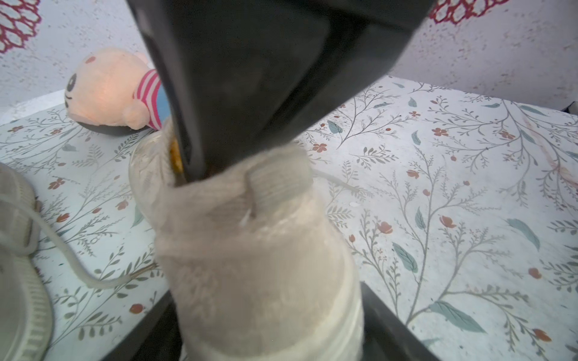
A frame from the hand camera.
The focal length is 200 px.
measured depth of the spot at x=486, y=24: 29.7 centimetres
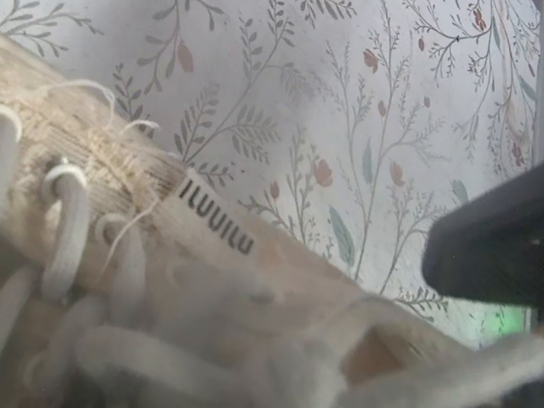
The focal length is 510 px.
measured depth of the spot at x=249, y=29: 20.8 centimetres
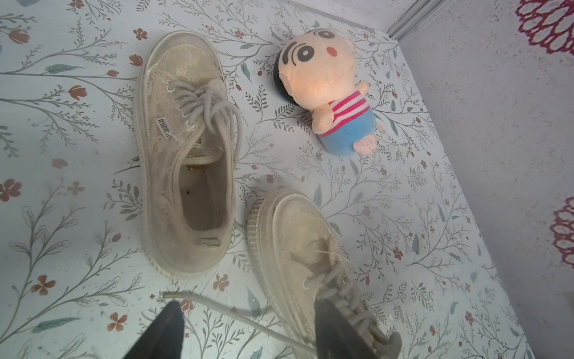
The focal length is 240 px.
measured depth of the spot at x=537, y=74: 49.0 centimetres
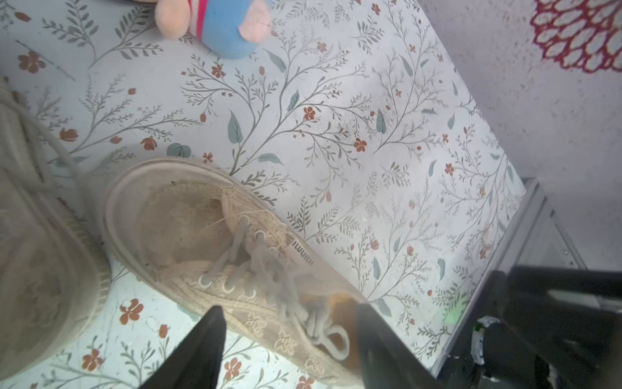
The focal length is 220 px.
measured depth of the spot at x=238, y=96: 22.3 centimetres
